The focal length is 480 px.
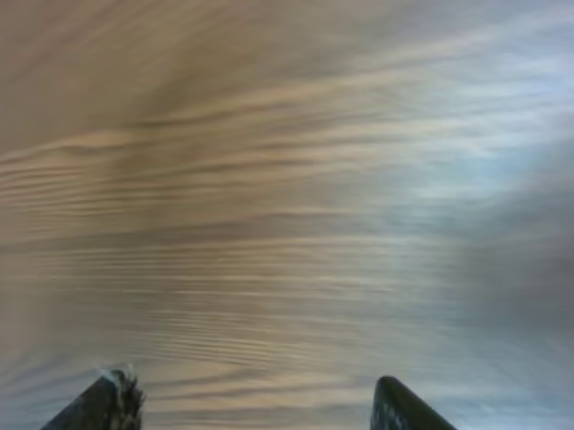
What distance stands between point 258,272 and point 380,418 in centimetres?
19.7

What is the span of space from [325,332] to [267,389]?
0.06 m

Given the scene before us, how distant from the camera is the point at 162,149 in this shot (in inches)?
12.07

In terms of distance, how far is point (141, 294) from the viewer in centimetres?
32.8

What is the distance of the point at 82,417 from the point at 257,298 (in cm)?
21.7

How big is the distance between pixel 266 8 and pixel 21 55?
21.7cm

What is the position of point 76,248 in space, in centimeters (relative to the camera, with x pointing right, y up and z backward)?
(-15.9, -2.5, -35.4)

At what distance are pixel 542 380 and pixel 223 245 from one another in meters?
0.18

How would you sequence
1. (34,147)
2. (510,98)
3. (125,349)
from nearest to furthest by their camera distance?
1. (510,98)
2. (125,349)
3. (34,147)

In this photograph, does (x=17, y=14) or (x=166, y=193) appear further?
(x=17, y=14)

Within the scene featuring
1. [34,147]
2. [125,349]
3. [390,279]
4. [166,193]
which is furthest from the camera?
[34,147]

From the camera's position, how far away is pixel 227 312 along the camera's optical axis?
11.65 inches

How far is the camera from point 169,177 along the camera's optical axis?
12.06 inches

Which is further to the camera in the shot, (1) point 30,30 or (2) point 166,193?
(1) point 30,30

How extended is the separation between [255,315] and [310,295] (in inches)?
1.55

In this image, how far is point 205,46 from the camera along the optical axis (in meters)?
0.28

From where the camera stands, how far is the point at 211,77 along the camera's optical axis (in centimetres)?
28.5

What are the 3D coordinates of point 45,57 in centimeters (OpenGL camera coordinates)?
(-18.0, 11.8, -34.9)

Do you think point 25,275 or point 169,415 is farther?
point 25,275

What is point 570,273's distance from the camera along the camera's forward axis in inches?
8.34

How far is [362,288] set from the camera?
0.26m

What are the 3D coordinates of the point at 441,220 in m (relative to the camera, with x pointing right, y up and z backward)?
(0.073, -0.003, -0.234)

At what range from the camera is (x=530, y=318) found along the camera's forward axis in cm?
22.0
